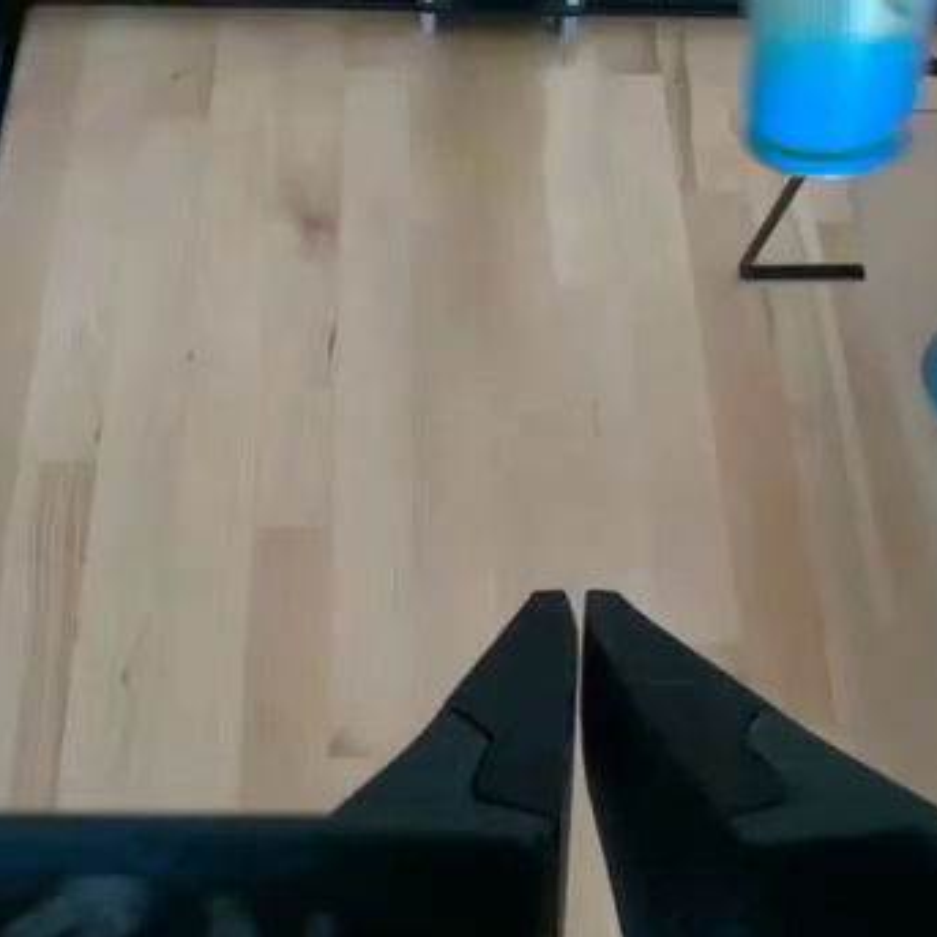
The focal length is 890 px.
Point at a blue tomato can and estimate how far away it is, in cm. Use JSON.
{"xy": [837, 50], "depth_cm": 30.9}
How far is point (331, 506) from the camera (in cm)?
52.5
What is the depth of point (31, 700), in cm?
47.5
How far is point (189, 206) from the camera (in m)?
0.595
